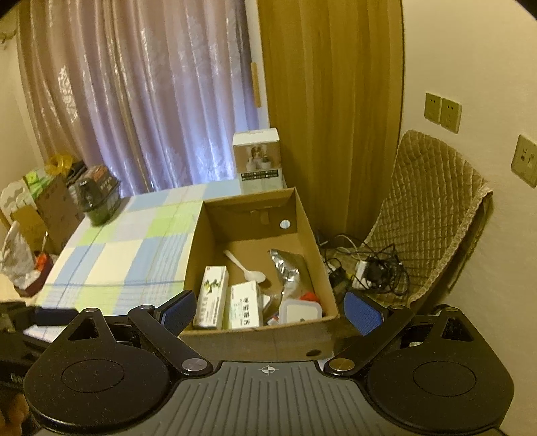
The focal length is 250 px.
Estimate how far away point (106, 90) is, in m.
1.210
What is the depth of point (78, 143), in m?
1.414
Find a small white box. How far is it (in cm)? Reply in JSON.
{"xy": [245, 312], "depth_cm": 39.4}
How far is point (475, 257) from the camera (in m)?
0.522
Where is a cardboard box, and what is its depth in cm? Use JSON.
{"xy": [256, 149], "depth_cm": 67.7}
